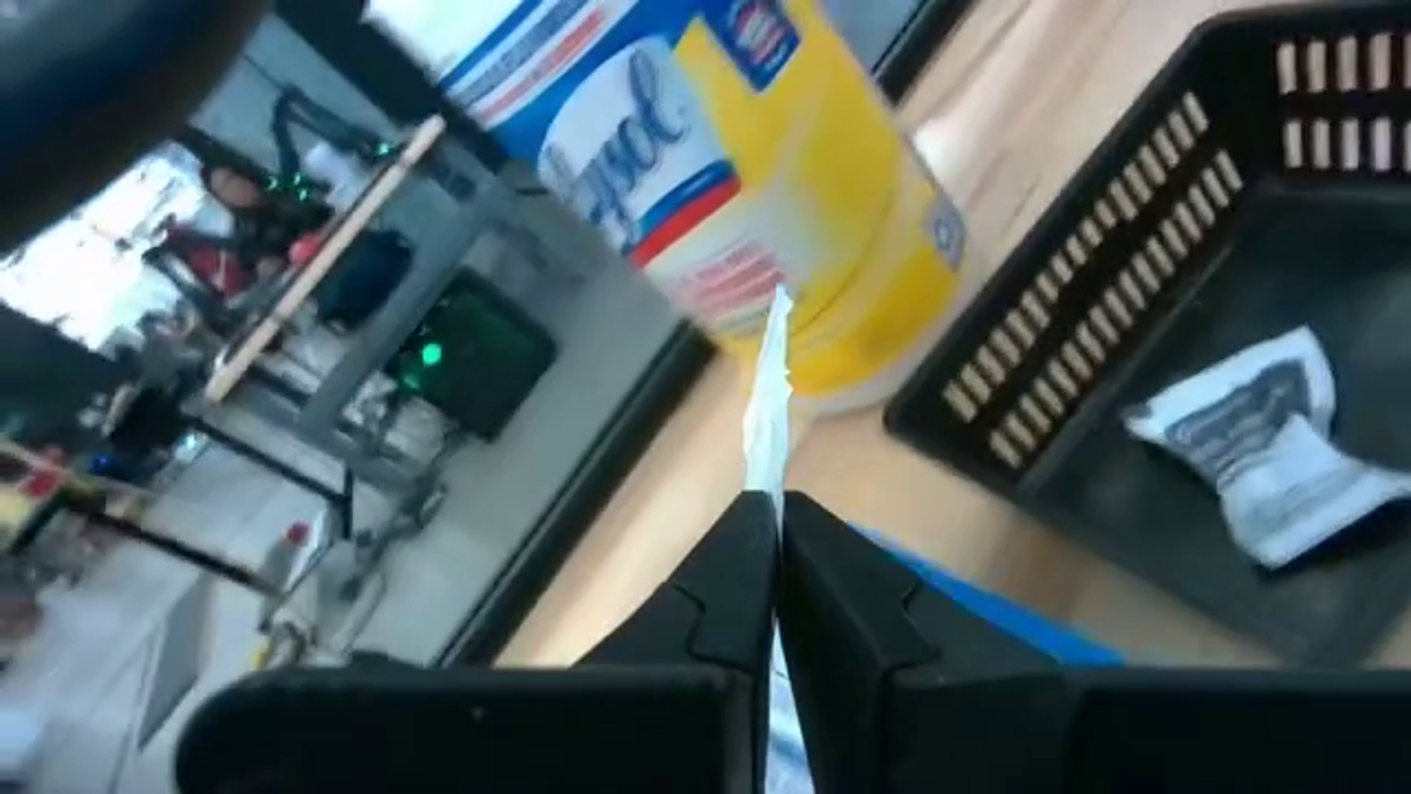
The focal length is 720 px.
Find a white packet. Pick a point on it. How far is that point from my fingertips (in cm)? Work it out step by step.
Where the fingertips would meet: at (776, 528), depth ≈ 11.0 cm
White packet: at (1242, 420), depth ≈ 18.4 cm
Ahead = object depth - fingertip depth = 18.4 - 11.0 = 7.4 cm
Right of the fingertips ≈ 12.8 cm
Down from the fingertips ≈ -1.5 cm
Total distance = √(ahead² + right² + down²) = √(7.4² + 12.8² + (-1.5)²) = 14.9 cm
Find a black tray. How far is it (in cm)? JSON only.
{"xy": [1222, 234], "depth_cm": 22.2}
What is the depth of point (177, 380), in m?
3.018
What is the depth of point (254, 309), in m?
3.038
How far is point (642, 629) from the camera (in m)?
0.065
